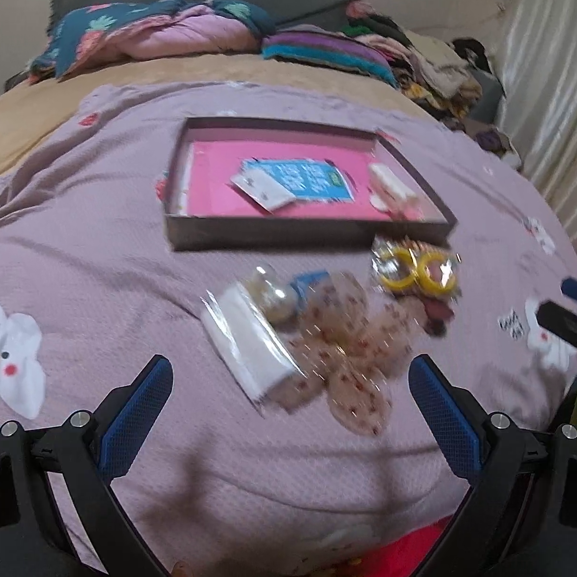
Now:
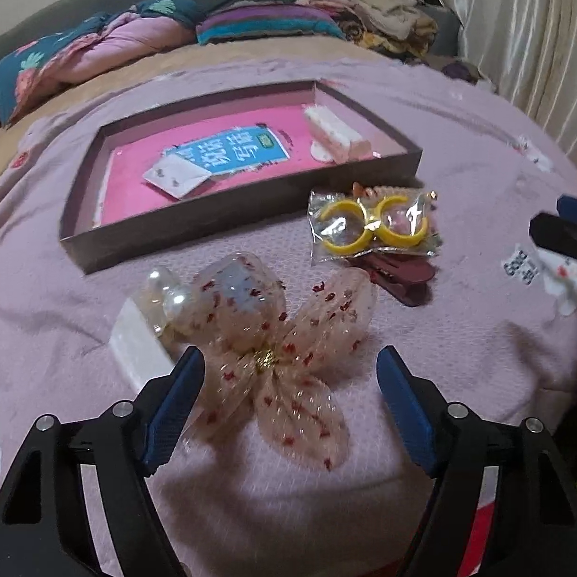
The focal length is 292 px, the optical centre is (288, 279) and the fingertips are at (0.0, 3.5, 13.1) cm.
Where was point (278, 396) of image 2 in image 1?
[349, 376]
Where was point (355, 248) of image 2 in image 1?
[401, 285]
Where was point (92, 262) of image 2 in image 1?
[185, 242]
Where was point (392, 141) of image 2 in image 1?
[436, 209]
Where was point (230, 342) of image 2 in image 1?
[325, 332]
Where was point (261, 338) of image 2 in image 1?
[345, 334]
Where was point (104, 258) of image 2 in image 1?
[198, 242]
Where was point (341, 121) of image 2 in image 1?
[398, 180]
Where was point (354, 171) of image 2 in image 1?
[405, 226]
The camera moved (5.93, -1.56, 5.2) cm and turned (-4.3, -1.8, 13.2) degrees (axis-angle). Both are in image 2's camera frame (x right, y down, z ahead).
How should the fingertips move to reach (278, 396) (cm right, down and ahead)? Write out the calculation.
In image 1: (349, 376)
Lens distortion: small
Without the rotation = (349, 376) rotated by (4.3, 1.8, -13.2) degrees = (375, 336)
Shift in x = 375 - 278 = 97 px
Pixels from centre = 375 - 288 = 87 px
Depth = (focal length × move right - pixels from centre × move ahead) / shift = (292 × 5.93 - 87 × 5.2) / 97 = (1731.56 - 452.4) / 97 = 1279.16 / 97 = 13.2 cm
Right of the camera ≈ -0.5 cm
Down from the camera ≈ 5.6 cm
Offset = (right, down, depth) - fingertips = (-0.5, 5.6, 13.2) - (0.0, 3.5, 13.1) = (-0.5, 2.1, 0.1) cm
If I closed now, would that point be between the fingertips? no
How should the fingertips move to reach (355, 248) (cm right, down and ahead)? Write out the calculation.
In image 1: (401, 285)
Lens distortion: too large to triangulate
Estimated depth ≈ 17.9 cm
Right of the camera = (x - centre x) × depth / focal length = (355 - 288) × 17.9 / 292 = 4.1 cm
Down from the camera = (y - centre y) × depth / focal length = (248 - 279) × 17.9 / 292 = -1.9 cm
Offset = (right, down, depth) - fingertips = (4.1, -1.9, 17.9) - (0.0, 3.5, 13.1) = (4.1, -5.4, 4.8) cm
If I closed now, would that point be between the fingertips? no
